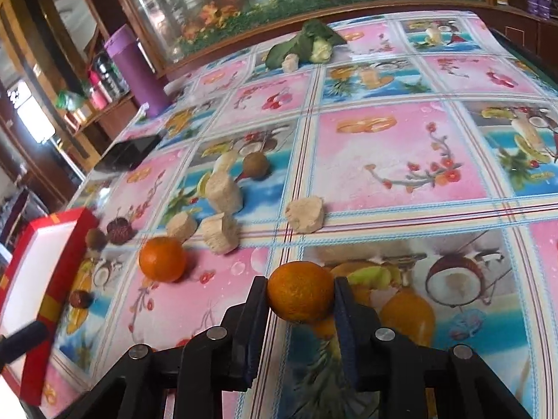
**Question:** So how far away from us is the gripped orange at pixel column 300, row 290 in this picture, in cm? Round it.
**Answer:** Depth: 10 cm.

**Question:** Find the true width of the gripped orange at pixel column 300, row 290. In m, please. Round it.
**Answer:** Close to 0.03 m.

